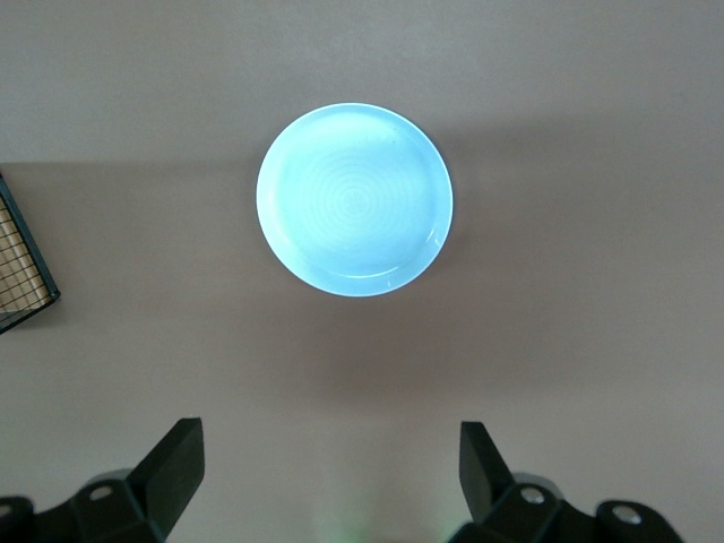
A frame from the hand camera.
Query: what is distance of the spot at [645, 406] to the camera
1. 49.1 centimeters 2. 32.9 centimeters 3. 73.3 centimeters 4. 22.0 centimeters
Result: 1
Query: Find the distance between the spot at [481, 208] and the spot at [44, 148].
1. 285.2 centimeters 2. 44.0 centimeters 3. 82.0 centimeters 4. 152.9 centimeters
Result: 2
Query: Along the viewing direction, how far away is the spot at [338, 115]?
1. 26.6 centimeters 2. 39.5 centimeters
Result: 2
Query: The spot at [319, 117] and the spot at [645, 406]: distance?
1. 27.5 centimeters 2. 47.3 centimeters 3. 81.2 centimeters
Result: 2
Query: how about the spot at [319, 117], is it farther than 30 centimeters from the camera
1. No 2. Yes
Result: 2
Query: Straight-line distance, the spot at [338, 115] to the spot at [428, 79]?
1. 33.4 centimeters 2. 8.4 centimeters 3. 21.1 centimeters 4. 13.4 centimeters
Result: 2
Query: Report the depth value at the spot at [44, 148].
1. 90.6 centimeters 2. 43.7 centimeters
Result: 2
